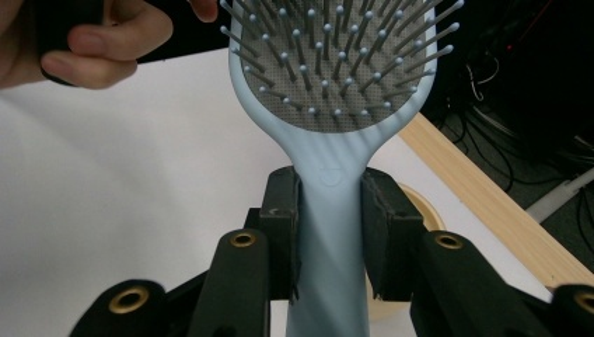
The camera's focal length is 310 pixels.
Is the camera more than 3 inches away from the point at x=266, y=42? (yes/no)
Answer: yes
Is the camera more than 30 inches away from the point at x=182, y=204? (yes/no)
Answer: no
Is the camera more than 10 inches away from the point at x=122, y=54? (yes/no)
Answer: no
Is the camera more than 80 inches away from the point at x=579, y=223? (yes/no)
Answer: no
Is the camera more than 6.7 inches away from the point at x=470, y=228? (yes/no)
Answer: yes
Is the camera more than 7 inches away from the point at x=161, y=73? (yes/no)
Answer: yes
